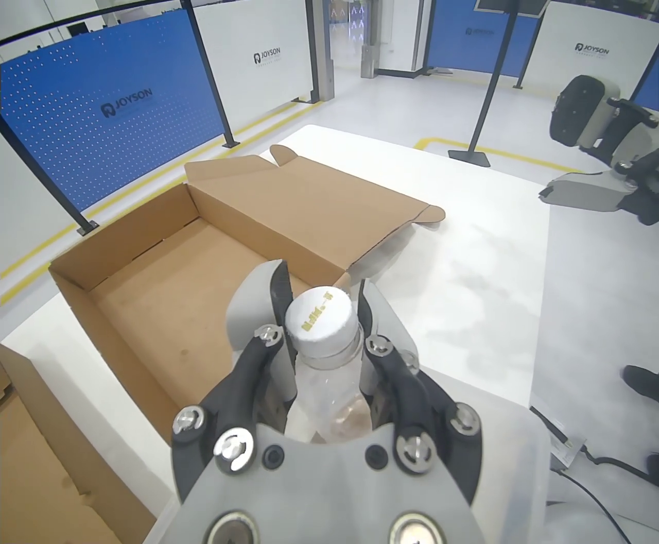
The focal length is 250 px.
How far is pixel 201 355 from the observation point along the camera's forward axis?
0.930ft

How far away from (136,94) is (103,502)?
245.4 centimetres

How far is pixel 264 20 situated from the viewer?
6.981ft

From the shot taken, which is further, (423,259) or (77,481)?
(423,259)

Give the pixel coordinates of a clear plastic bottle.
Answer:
(319, 330)

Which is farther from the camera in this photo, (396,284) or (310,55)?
(310,55)

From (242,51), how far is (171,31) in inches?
26.00

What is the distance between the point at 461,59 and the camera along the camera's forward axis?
3.192 m

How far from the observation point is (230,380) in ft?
0.268

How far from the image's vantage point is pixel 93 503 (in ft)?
0.511

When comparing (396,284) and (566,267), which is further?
(566,267)

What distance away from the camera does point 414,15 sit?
9.316ft

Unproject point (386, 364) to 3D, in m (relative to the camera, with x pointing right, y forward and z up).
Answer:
(0.022, 0.085, -0.028)

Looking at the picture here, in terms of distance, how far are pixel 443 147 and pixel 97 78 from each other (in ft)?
8.490

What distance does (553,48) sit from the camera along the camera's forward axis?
2550 millimetres

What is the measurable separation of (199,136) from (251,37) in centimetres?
101.6

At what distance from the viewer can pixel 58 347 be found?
11.48 inches

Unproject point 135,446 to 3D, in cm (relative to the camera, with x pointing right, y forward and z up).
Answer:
(-18.7, 22.9, -16.1)
